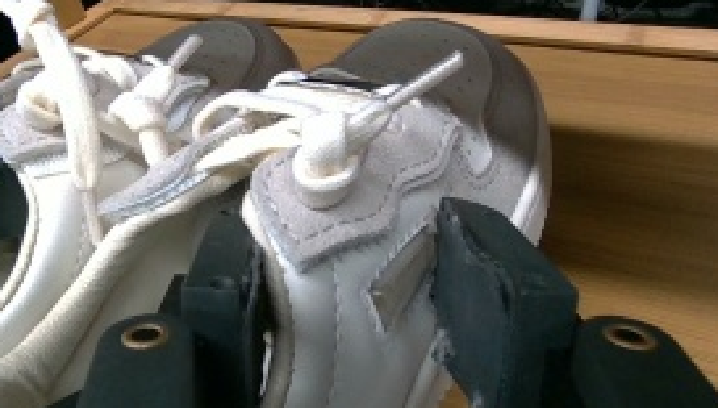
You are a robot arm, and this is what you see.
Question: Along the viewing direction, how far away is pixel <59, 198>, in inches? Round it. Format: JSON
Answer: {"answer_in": 4}

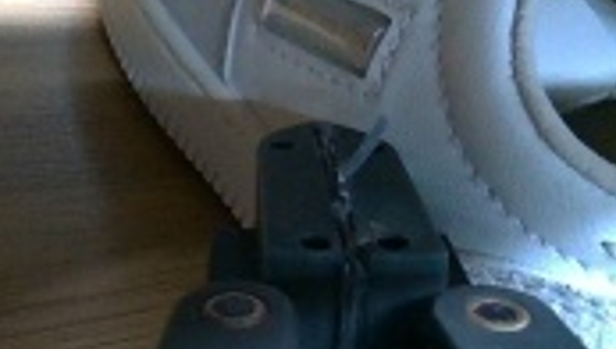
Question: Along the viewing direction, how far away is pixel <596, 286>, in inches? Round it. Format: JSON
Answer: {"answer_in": 4}

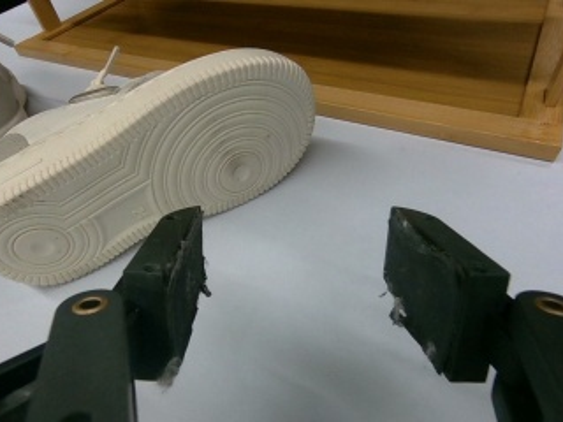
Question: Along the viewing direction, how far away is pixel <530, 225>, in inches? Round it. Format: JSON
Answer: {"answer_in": 7}

